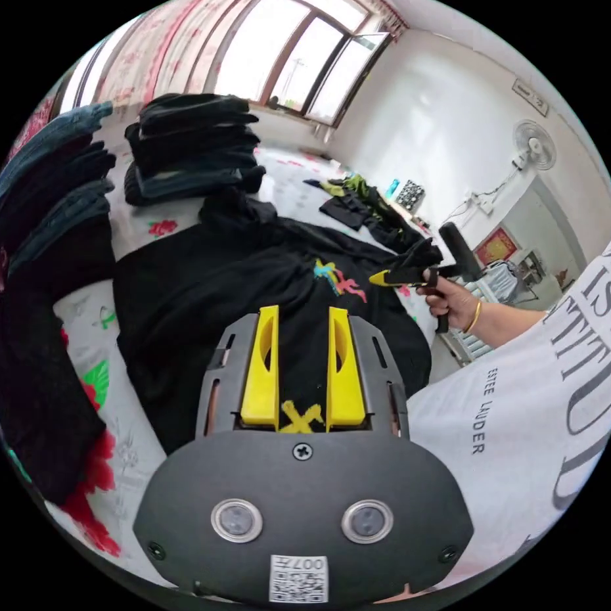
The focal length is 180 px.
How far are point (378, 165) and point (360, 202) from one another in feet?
5.628

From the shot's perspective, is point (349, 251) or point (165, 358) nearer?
point (165, 358)

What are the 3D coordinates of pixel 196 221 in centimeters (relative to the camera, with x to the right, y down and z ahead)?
(-36.0, -27.6, 51.0)

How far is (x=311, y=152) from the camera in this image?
7.107ft

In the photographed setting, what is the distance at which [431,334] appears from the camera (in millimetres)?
621

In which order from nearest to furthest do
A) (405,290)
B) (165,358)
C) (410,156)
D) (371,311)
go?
(165,358), (371,311), (405,290), (410,156)

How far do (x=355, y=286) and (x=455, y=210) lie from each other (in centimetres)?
222.5

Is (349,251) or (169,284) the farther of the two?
(349,251)

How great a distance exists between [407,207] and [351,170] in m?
0.996

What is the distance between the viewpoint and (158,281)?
1.047ft

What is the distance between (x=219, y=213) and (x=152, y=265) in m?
0.248

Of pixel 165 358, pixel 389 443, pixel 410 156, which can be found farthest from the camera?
pixel 410 156

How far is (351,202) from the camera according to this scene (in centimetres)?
104.6

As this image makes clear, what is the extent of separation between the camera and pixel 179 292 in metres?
0.326

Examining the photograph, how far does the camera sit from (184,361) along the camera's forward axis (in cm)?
26.8

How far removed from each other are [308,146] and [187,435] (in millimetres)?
3081

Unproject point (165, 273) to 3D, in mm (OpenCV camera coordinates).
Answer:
(-311, -71, 337)

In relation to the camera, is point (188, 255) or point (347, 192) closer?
point (188, 255)

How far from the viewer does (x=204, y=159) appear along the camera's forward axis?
44.0 centimetres

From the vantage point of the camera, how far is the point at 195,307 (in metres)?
0.319

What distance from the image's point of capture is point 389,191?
196.5 centimetres

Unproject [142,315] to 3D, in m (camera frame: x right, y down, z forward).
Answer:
(-0.308, 0.017, 0.267)

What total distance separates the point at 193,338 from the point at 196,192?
1.962 feet
